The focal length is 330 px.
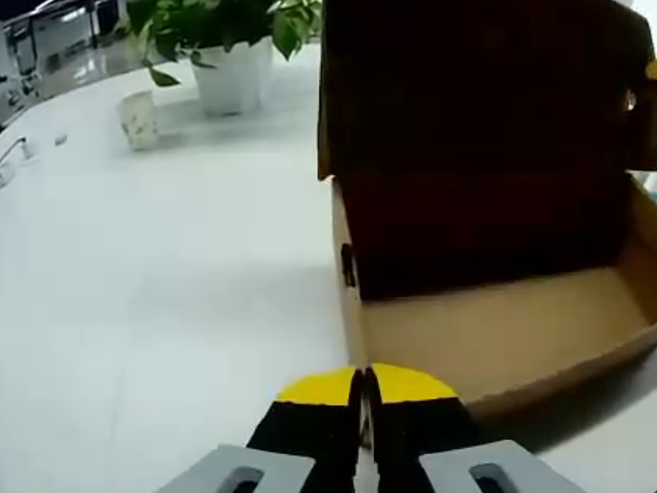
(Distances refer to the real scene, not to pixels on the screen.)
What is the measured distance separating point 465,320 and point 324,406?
170 mm

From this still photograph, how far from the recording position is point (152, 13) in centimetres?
30.3

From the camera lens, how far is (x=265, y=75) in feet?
1.64

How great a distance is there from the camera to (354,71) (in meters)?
0.18

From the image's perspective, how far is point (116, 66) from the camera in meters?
3.60

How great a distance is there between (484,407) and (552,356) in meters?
0.12

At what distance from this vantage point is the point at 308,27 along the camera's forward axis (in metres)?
0.43

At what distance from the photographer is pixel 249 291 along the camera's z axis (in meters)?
0.26

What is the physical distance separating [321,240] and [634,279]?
12.20 inches

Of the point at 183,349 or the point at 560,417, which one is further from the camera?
the point at 183,349

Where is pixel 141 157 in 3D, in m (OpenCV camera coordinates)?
(-0.293, -0.129, 0.438)

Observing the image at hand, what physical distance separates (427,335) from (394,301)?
0.121ft

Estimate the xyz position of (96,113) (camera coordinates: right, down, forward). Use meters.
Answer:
(-0.607, -0.316, 0.639)

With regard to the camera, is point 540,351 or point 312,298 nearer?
point 540,351

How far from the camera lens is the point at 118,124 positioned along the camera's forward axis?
0.56 m

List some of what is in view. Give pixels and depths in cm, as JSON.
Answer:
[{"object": "shoe box", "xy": [512, 302], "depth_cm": 22.6}]

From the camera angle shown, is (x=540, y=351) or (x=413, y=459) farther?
(x=540, y=351)

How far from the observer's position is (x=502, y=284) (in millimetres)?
238
